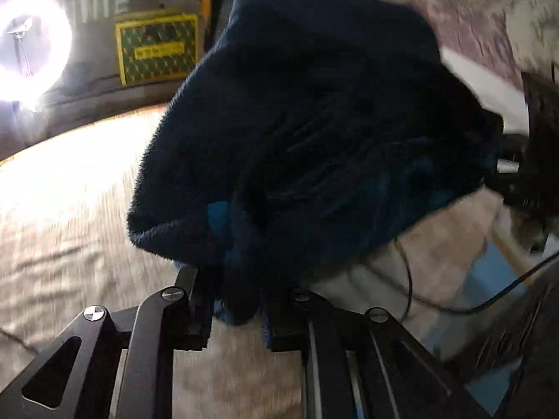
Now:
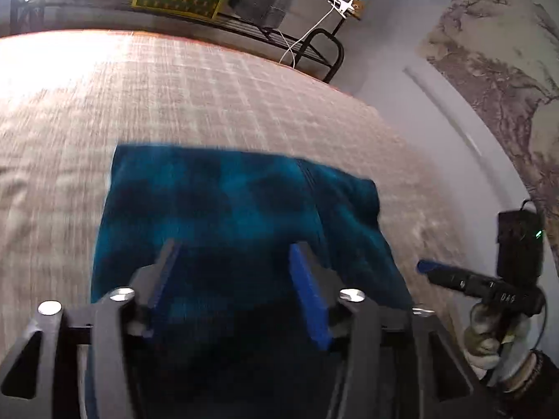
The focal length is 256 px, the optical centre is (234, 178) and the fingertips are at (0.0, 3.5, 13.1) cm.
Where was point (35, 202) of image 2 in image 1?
[113, 263]
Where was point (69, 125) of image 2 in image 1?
[118, 202]
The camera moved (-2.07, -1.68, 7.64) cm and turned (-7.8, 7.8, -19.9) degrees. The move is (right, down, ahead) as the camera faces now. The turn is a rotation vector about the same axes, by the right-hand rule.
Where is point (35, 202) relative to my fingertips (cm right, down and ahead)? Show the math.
In image 1: (113, 263)
Lens distortion: too large to triangulate
Depth by eye: about 18.2 cm
Right of the camera: about -18.3 cm
Down from the camera: about 2.2 cm
Offset = (right, down, depth) - fingertips = (-18.3, 2.2, 18.2) - (0.0, 3.5, 13.1) = (-18.3, -1.3, 5.1) cm
Between the fingers? no
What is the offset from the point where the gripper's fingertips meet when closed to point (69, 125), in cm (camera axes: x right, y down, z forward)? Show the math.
In image 1: (118, 202)
Lens distortion: too large to triangulate
Depth by eye: about 24.5 cm
Right of the camera: about -19.0 cm
Down from the camera: about -6.1 cm
Offset = (right, down, depth) - fingertips = (-19.0, -6.1, 24.5) - (0.0, 3.5, 13.1) = (-19.0, -9.6, 11.4) cm
Between the fingers? no
